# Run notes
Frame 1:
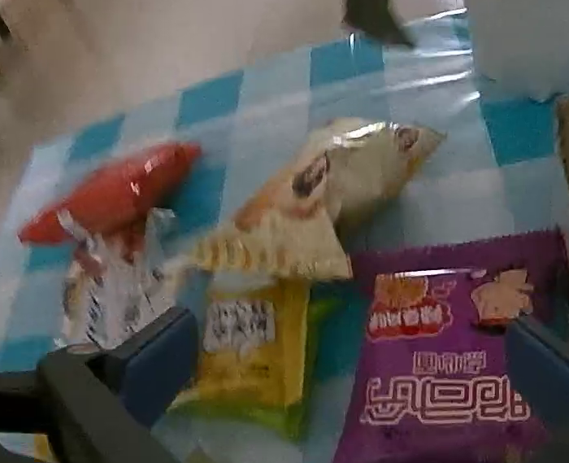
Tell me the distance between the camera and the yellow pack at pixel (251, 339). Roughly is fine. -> 10 in
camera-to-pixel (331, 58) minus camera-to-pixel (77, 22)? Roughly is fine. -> -48 in
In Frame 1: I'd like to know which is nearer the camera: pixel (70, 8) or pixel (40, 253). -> Pixel (40, 253)
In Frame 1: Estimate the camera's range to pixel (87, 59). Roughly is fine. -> 56 in
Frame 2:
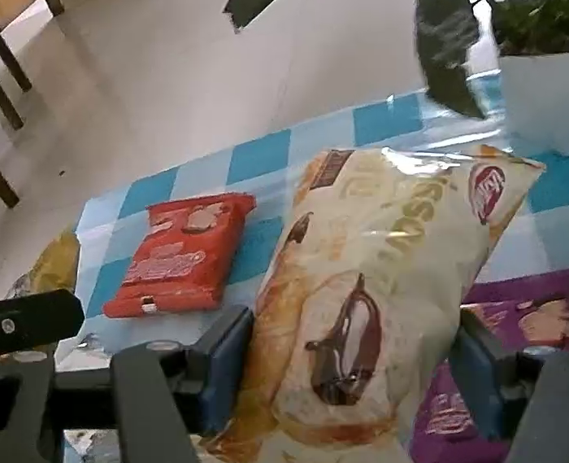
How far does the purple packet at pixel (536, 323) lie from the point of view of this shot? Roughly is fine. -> 11 in
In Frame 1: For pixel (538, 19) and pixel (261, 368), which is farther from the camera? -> Pixel (538, 19)
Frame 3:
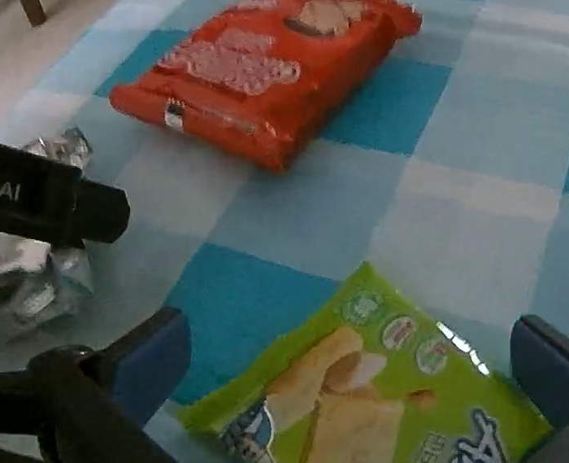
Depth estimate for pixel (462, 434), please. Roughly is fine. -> 5 in
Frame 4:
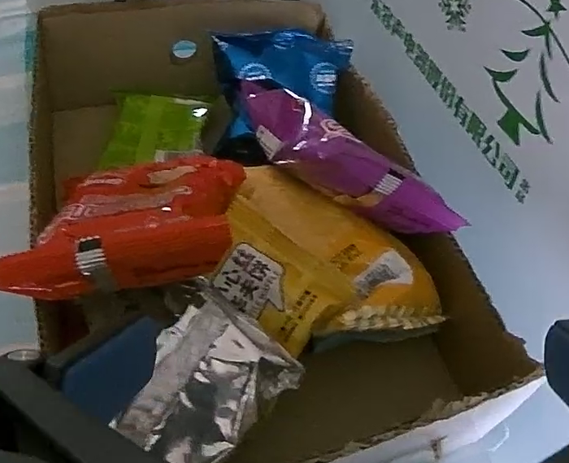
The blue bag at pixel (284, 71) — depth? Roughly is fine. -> 14 in
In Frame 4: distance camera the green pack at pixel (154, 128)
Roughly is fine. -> 14 in
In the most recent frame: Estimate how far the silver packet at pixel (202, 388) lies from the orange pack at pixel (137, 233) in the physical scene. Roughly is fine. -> 3 in
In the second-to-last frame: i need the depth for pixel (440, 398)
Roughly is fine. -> 6 in
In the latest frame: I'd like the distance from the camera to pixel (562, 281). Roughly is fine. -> 12 in
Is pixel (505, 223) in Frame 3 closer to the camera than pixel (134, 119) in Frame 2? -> Yes
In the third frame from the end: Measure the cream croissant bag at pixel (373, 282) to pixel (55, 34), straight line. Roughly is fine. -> 106 in
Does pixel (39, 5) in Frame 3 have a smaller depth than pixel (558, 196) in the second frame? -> No
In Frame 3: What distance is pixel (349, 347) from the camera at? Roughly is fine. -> 6 in
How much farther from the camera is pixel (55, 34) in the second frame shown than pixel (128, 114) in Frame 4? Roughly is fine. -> 82 in
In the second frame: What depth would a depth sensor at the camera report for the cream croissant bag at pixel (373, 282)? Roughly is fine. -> 5 in
